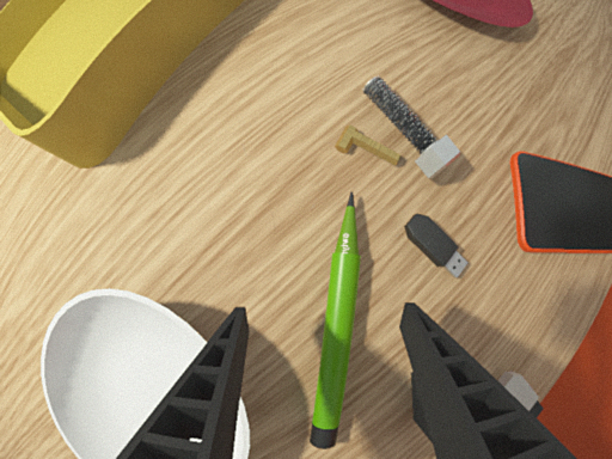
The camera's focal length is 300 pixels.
**Question:** In this picture, the phone at x=561, y=206 is left of the gripper or right?
[A] left [B] right
**Answer:** [B] right

**Question:** What's the distance from the claw tips to the bowl at x=116, y=369?
[A] 14.3 cm [B] 25.1 cm
**Answer:** [A] 14.3 cm

**Question:** What's nearer the fingertips, the marker at x=337, y=334 or the bolt at x=412, y=128?
[A] the bolt [B] the marker
**Answer:** [B] the marker

**Question:** Relative to the gripper, how far over to the left or right is the plug at x=521, y=391?
[A] right: 13.4 cm [B] left: 13.4 cm
**Answer:** [A] right: 13.4 cm

**Question:** In the image from the wrist camera, what shift lines the gripper up on the plug at x=435, y=244?
[A] right: 6.6 cm and up: 0.9 cm [B] left: 6.6 cm and up: 0.9 cm
**Answer:** [A] right: 6.6 cm and up: 0.9 cm

**Question:** alignment move for the hex key at x=365, y=144?
[A] right: 2.8 cm and down: 5.7 cm [B] left: 2.8 cm and down: 5.7 cm [C] right: 2.8 cm and up: 5.7 cm [D] left: 2.8 cm and up: 5.7 cm
**Answer:** [C] right: 2.8 cm and up: 5.7 cm

**Question:** Which way is point x=460, y=163 from the gripper, left or right?
[A] right [B] left
**Answer:** [A] right

